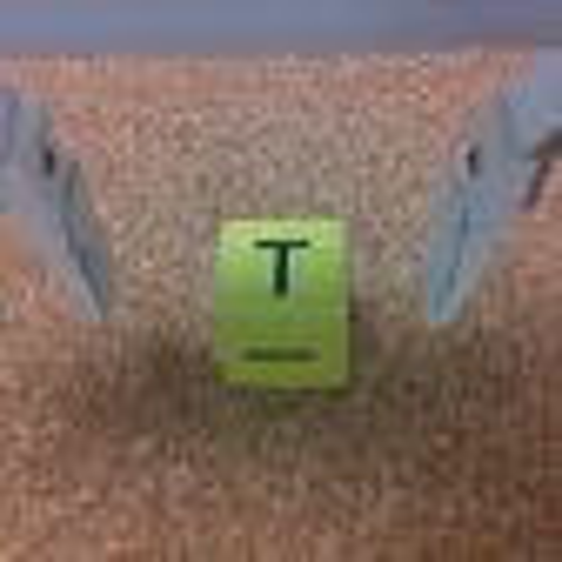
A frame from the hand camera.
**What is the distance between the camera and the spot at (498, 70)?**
0.305 metres

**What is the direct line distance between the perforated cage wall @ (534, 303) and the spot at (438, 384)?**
not in the image

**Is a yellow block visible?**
yes

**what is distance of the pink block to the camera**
no pink block in view

